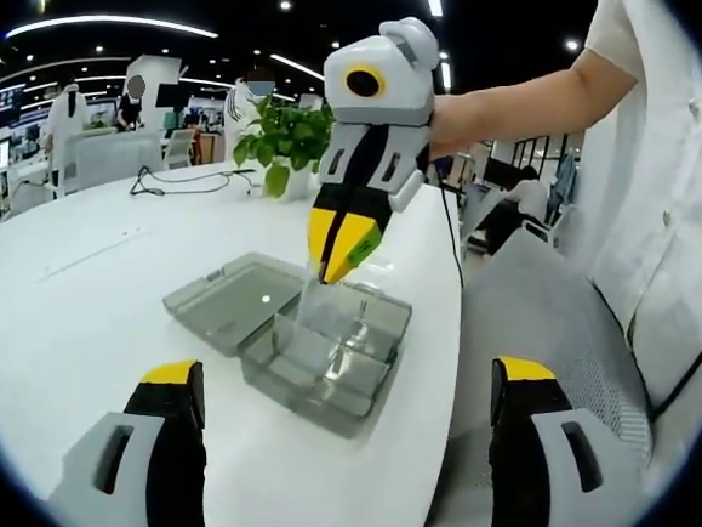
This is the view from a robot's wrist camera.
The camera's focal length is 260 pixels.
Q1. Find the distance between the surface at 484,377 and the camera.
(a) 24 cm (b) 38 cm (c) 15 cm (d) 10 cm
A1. a

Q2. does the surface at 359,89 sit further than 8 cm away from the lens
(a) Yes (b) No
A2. a

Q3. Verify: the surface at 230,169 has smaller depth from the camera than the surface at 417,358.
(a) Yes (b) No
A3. b

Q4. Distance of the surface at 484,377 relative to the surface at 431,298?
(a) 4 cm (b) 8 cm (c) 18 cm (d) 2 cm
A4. c

